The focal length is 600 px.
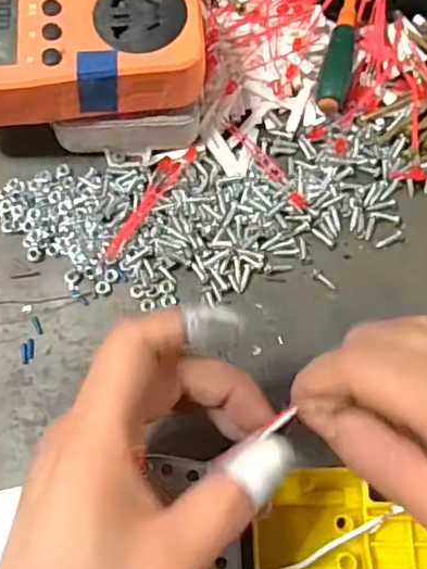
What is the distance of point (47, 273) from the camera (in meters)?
0.300

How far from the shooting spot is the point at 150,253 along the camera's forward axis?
0.302 meters

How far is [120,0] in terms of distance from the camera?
27.6 centimetres

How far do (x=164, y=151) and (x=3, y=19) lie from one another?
99mm

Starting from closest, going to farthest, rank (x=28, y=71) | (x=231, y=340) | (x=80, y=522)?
(x=80, y=522) → (x=231, y=340) → (x=28, y=71)

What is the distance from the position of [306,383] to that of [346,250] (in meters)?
0.128

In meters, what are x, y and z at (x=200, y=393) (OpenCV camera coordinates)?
(-0.005, 0.038, 0.211)

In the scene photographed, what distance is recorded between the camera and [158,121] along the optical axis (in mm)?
301

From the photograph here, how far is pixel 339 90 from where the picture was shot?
32.3 cm

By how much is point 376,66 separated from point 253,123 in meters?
0.077

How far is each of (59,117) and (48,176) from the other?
0.039 metres

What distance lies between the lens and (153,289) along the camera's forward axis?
0.976ft

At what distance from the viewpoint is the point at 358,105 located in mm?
340

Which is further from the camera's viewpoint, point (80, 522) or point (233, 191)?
point (233, 191)

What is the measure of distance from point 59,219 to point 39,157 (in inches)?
1.58

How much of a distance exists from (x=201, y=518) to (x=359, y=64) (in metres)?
0.263

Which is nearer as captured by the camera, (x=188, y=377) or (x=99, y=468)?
(x=99, y=468)

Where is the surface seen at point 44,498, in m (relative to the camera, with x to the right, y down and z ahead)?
(-0.051, 0.064, 0.175)

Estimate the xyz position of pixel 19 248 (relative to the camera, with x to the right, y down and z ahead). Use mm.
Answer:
(-99, -19, 301)

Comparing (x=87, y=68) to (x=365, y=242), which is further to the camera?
(x=365, y=242)

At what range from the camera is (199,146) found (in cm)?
32.3

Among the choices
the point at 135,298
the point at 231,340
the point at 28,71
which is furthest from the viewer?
the point at 135,298

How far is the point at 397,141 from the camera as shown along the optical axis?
0.334m
